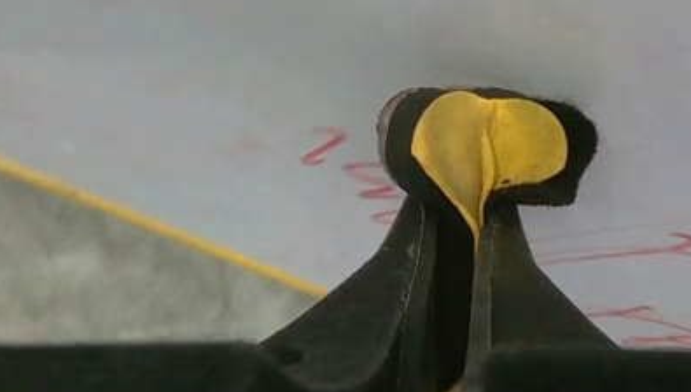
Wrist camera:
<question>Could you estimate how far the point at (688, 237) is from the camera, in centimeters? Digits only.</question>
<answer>26.9</answer>
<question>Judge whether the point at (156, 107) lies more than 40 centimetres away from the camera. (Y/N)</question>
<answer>N.</answer>
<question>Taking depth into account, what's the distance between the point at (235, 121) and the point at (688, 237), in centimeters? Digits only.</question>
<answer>16.9</answer>
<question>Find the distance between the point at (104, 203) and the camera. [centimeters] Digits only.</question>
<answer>27.4</answer>
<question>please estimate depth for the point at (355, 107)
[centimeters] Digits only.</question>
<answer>26.0</answer>
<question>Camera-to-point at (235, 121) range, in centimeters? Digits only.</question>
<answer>26.7</answer>
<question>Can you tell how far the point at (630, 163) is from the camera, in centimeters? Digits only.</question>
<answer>25.8</answer>
